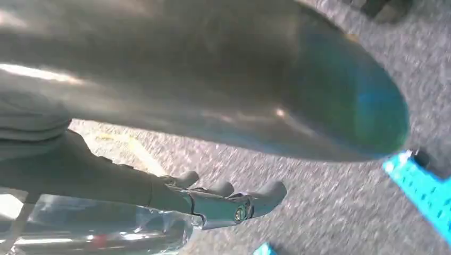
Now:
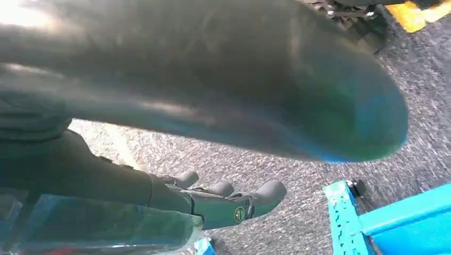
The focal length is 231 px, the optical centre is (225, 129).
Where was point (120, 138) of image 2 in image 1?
[148, 160]
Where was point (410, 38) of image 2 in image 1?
out of view
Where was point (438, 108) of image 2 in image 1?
out of view
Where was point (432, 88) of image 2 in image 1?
out of view
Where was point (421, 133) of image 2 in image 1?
out of view
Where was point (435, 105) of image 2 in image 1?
out of view
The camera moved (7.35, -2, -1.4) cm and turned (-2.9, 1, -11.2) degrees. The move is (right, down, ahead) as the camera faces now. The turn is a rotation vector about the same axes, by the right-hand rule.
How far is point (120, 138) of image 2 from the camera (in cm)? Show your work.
In image 1: (148, 160)
Lens distortion: small
Corrected for the turn = (148, 160) rotated by (2.9, -1, 11.2) degrees = (140, 132)
Shift in x = 140 − 120 = 20 px
Pixels from centre = 140 − 225 = -85 px
Depth = (focal length × move right − pixels from centre × move ahead) ÷ shift = (231 × 7.35 − (-85) × (-1.4)) ÷ 20 = (1697.85 − 119) ÷ 20 = 1578.85 ÷ 20 = 78.9 cm
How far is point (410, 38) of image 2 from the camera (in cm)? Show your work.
In image 1: out of view, so can't triangulate
Depth by eye ≈ 44.2 cm
